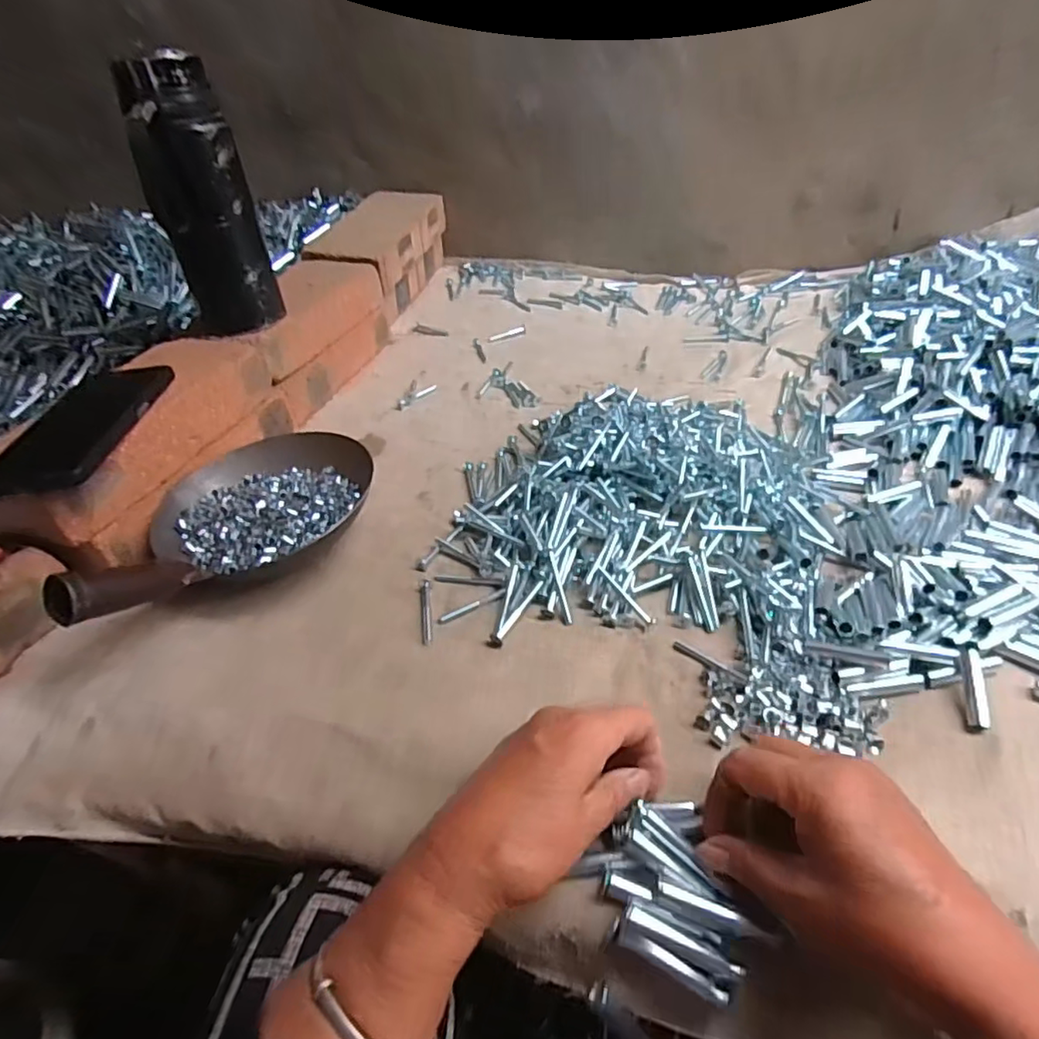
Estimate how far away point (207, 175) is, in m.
0.515
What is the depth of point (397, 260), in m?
0.825
